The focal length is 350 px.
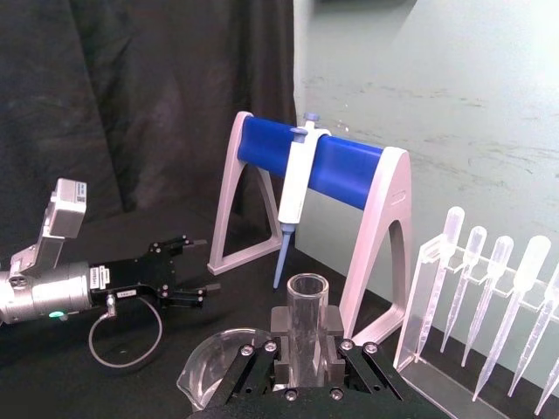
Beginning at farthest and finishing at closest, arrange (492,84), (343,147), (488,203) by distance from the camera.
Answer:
(488,203)
(492,84)
(343,147)

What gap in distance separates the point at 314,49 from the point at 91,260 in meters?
0.699

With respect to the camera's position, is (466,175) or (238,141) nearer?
(238,141)

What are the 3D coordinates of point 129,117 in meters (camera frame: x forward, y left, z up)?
(0.747, 0.326, 0.203)

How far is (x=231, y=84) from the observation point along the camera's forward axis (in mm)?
851

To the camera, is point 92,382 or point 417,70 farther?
point 417,70

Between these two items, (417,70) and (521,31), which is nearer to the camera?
(521,31)

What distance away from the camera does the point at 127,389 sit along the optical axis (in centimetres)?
40.6

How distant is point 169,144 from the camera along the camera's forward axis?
0.827m

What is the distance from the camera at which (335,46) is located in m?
0.808

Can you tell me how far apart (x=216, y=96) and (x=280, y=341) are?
78.9 cm

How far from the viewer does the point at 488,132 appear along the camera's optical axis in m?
0.626

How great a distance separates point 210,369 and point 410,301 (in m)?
0.219

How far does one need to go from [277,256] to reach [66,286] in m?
0.372

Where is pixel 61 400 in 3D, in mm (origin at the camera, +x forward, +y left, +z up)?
(393, 251, -220)

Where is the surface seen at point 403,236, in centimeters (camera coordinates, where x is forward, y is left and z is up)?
(40.8, -14.7, -3.2)

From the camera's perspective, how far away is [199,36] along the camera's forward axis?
0.766 m

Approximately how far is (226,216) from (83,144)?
369 mm

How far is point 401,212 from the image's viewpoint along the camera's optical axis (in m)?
0.383

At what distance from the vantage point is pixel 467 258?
1.073 ft

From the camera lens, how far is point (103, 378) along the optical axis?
0.420 metres

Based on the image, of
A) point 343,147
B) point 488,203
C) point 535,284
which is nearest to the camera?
point 535,284

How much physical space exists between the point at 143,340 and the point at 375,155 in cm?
38.9
